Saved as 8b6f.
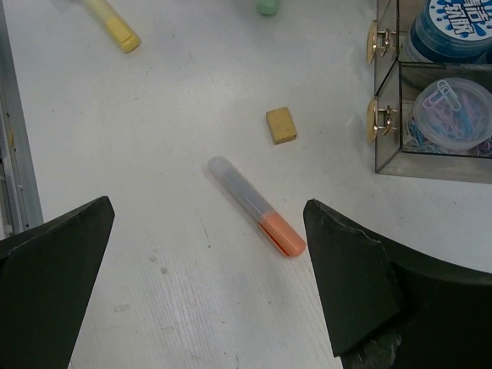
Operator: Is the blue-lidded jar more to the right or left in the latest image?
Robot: right
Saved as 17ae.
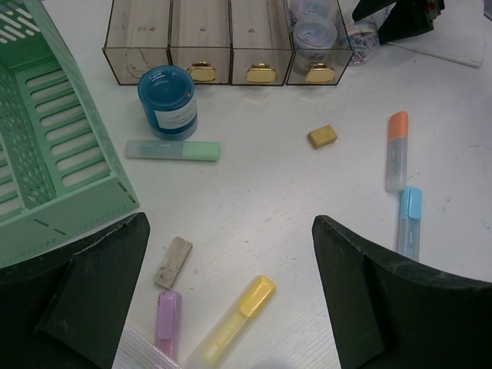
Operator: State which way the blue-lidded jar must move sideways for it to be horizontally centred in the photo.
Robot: right
